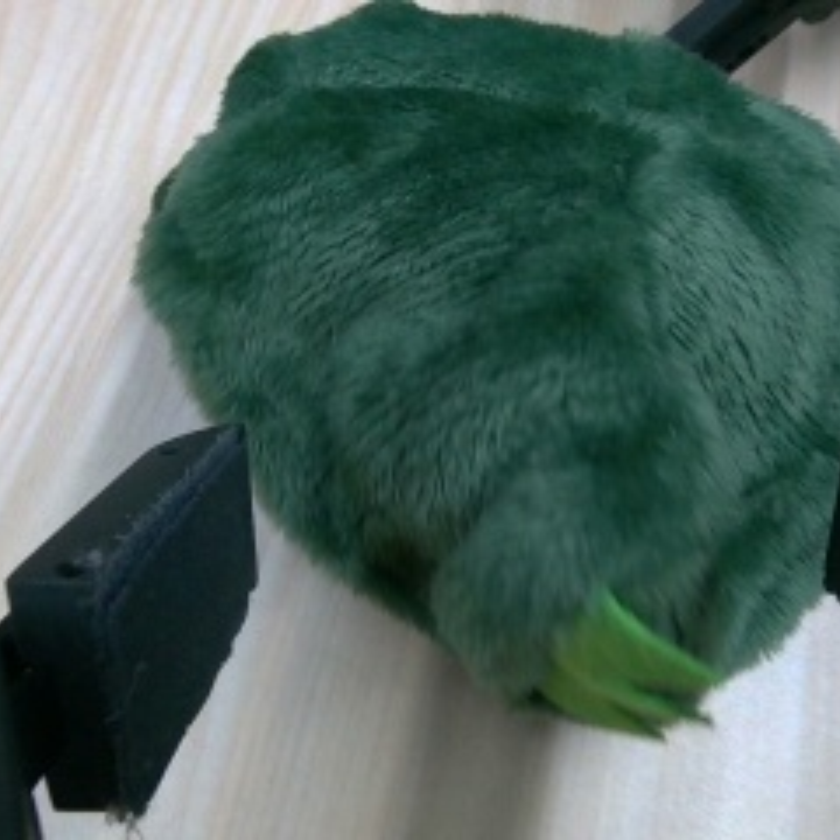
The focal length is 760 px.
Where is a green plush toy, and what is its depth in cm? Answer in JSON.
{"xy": [530, 274], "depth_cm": 11.1}
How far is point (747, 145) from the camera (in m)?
0.131
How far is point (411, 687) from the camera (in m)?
0.162
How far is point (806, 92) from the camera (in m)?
0.231
